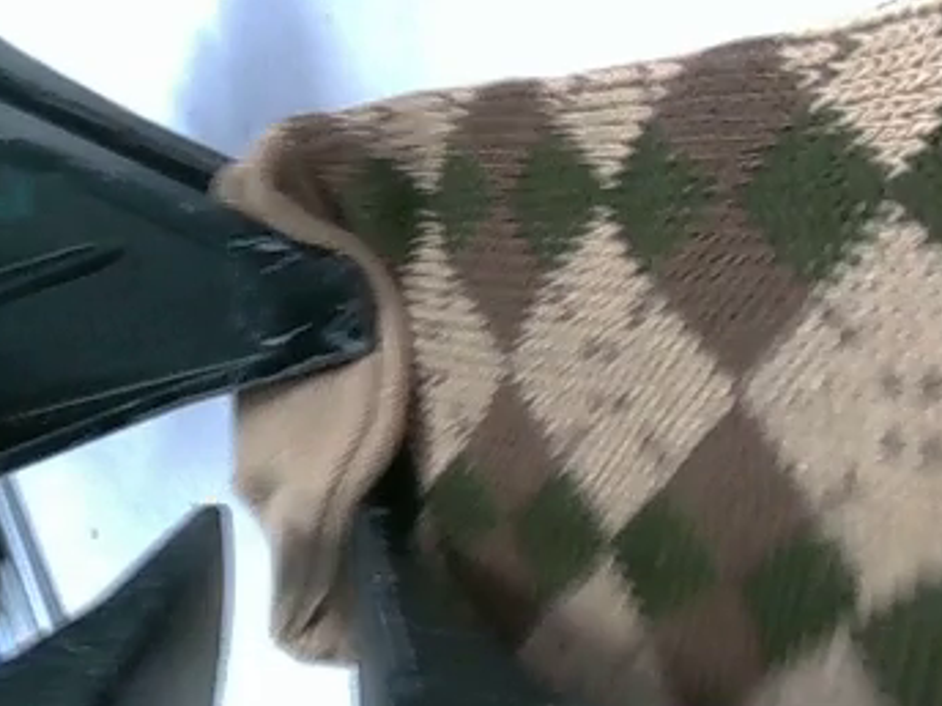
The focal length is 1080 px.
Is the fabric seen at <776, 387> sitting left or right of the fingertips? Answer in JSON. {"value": "right"}
